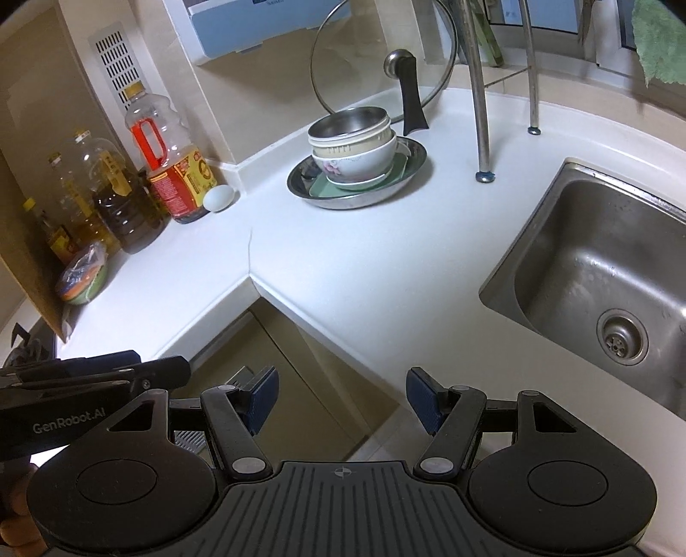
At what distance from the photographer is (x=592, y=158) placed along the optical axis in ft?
1.227

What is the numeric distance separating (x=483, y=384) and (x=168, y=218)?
2.230 ft

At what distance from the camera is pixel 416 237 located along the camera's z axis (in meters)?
0.355

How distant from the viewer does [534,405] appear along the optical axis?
7.6 cm

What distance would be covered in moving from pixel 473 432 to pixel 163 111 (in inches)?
24.41

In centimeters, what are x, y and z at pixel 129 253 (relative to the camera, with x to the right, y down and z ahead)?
(-43.5, -10.1, 57.5)

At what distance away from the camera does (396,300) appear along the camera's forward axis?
0.987 ft

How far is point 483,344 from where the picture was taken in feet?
0.808

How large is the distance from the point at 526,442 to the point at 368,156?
0.398 m

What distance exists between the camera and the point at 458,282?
29.4 cm

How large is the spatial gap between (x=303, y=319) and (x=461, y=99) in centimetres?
60.2

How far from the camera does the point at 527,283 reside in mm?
346

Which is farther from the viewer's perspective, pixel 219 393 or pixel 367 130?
pixel 367 130

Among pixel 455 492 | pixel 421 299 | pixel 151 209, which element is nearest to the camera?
pixel 455 492

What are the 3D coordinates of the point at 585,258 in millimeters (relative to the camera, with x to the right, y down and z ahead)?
(455, -79, 457)

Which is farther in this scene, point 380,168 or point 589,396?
point 380,168

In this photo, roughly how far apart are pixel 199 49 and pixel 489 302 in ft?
1.677

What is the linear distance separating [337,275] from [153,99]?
461 millimetres

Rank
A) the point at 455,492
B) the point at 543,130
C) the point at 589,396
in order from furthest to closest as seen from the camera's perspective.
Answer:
the point at 543,130 > the point at 589,396 > the point at 455,492

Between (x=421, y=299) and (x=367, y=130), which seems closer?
(x=421, y=299)

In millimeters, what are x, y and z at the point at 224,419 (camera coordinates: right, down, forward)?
(-29, 31, 77)

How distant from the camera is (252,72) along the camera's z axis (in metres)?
0.455

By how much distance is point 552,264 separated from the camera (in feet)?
1.416
